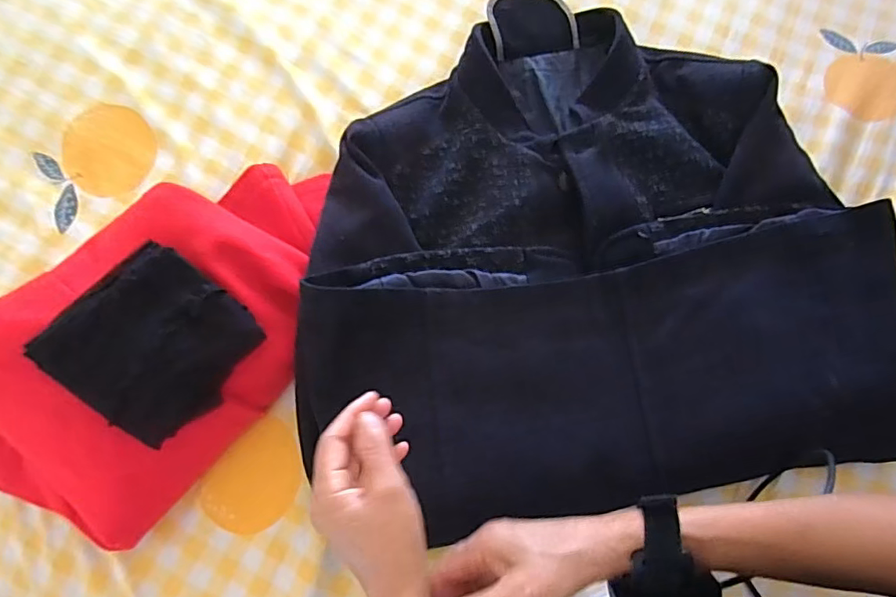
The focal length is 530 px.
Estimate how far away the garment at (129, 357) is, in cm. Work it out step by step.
Edge pixels: (84, 292), (222, 401)
Actual size ≈ 13.9 cm
Size in pixels = √((222 - 84)² + (401 - 292)²) = 176 px
Depth = focal length × actual size / size in pixels = 530 × 13.9 / 176 = 41.9 cm
